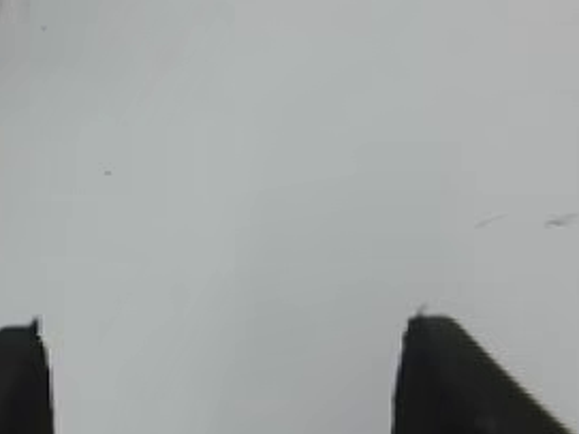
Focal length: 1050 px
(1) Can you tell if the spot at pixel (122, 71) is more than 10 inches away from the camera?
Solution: Yes.
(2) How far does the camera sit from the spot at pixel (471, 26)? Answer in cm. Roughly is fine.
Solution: 44 centimetres.
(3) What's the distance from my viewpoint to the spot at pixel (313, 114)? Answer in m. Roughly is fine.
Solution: 0.41 metres.
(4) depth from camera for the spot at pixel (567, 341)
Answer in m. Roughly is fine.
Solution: 0.36 metres.
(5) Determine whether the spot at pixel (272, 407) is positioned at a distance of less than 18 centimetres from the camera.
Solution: No.
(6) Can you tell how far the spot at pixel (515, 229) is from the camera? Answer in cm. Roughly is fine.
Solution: 39 centimetres.
